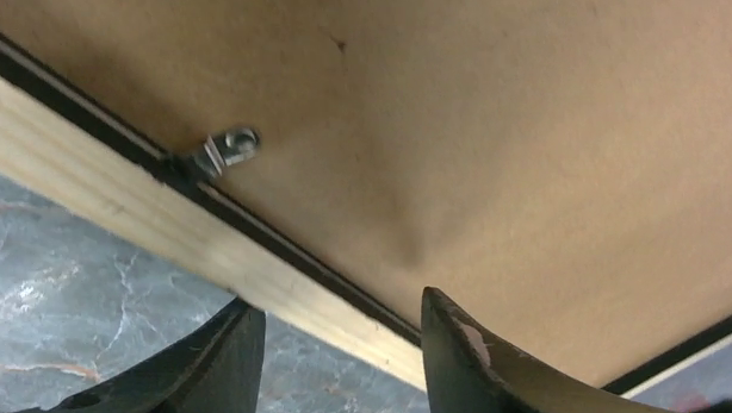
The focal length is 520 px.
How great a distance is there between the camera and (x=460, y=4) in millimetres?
102

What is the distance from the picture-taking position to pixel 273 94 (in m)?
0.100

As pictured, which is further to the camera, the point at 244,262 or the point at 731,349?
the point at 731,349

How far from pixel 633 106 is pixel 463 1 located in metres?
0.067

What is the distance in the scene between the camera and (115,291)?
13.3 centimetres

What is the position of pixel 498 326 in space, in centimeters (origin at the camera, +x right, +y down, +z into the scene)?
(5.2, 4.7, 20.0)

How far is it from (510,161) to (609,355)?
0.184m

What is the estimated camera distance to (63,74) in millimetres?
85

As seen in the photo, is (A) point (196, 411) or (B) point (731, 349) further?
(B) point (731, 349)

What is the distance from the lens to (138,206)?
93 mm

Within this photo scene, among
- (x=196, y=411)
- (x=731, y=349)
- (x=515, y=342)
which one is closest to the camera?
(x=196, y=411)

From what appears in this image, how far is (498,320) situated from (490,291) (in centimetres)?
2.3

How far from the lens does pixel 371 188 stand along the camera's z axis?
0.126 metres

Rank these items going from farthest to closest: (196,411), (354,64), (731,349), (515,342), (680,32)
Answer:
1. (731,349)
2. (515,342)
3. (680,32)
4. (354,64)
5. (196,411)

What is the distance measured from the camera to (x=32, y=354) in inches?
5.40

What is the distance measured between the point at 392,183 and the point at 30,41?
0.078 metres

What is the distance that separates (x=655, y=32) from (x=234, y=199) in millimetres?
106

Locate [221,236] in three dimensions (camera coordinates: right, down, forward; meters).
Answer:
(-0.030, 0.006, 0.106)

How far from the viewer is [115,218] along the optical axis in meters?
0.093

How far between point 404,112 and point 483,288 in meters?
0.085

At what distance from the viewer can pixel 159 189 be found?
0.093 metres

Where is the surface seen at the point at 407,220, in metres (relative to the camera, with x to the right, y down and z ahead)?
(0.011, 0.004, 0.139)

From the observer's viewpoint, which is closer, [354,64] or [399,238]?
[354,64]
